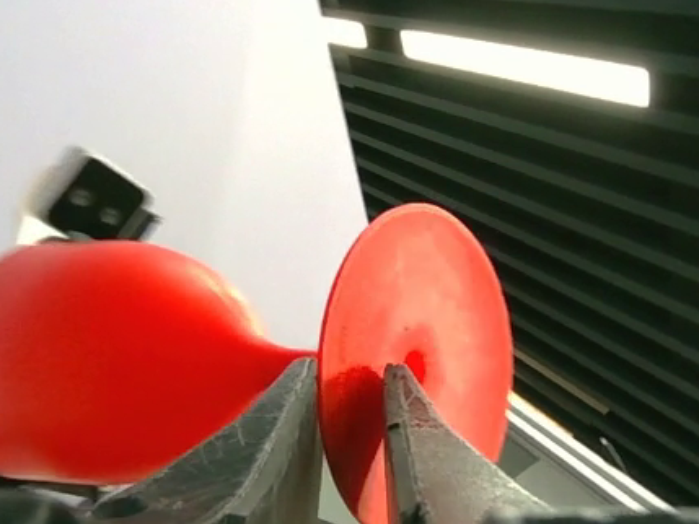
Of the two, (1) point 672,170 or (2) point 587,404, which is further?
(2) point 587,404

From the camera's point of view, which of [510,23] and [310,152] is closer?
[310,152]

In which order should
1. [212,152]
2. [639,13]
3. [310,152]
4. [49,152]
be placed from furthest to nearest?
[639,13]
[310,152]
[212,152]
[49,152]

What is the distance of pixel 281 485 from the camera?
0.292 feet

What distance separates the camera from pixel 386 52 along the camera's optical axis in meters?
2.921

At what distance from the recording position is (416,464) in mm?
87

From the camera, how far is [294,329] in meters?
0.931

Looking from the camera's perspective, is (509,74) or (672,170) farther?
(509,74)

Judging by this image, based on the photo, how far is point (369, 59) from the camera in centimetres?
309.1

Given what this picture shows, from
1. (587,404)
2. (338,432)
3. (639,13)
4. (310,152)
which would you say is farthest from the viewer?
(587,404)

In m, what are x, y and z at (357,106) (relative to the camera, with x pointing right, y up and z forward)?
(0.041, 0.712, 3.272)

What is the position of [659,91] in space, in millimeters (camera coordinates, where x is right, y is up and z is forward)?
(868, 477, 1954)

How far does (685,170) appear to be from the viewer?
1.977m

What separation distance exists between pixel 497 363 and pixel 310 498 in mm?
70

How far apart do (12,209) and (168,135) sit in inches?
6.72

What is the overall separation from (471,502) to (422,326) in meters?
0.081

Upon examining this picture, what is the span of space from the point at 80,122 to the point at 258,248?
251 millimetres

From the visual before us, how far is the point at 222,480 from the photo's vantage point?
0.267 feet

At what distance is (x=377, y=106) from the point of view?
10.445ft

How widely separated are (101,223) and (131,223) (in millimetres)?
15

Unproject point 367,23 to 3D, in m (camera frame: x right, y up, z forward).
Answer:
(0.077, 0.982, 2.944)

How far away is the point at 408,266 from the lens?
15.0 cm

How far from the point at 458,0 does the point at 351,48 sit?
747 millimetres
